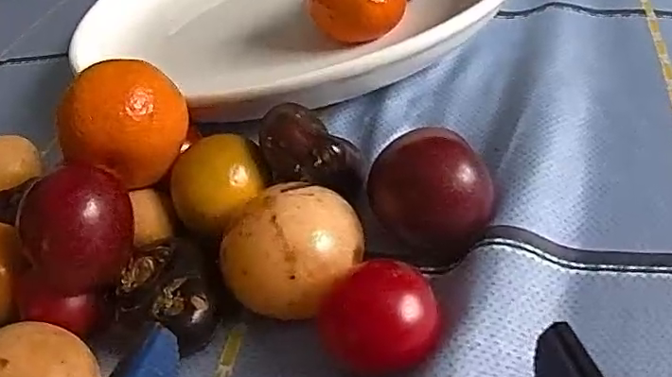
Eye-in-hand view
Suppose the camera sits at the origin with axes x right, y down, z forward. Where, in metres, is the dark red plum?
0.022, 0.002, 0.171
